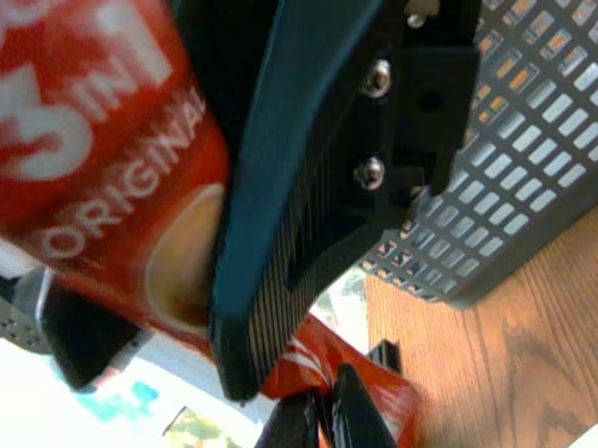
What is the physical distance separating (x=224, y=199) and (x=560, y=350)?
430 millimetres

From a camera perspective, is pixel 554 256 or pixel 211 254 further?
pixel 554 256

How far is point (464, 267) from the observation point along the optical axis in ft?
1.714

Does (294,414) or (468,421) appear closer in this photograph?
(294,414)

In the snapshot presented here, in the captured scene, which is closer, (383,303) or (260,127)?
(260,127)

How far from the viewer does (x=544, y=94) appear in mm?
403

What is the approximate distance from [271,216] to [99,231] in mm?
23

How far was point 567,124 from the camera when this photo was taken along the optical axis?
415 millimetres

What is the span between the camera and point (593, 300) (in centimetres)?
40.4

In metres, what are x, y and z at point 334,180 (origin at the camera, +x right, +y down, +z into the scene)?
(0.008, -0.009, 0.100)

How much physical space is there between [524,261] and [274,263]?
0.514m

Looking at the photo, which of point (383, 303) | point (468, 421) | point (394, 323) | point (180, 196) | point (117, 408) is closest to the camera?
point (180, 196)

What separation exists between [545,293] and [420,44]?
434mm

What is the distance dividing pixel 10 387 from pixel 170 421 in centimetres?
46.8

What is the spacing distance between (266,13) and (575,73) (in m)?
0.401

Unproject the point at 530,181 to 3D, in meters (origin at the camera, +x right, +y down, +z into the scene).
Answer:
(0.228, -0.041, 0.447)

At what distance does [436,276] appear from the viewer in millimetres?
534

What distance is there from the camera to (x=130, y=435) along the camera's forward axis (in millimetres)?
1400

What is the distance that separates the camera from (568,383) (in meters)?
0.376

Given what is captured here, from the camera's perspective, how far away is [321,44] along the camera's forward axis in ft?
0.236

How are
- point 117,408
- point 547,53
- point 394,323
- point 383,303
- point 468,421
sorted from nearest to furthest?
point 547,53, point 468,421, point 394,323, point 383,303, point 117,408

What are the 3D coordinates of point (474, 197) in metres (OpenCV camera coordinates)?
(0.178, -0.027, 0.464)

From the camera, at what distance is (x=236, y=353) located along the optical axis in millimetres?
68
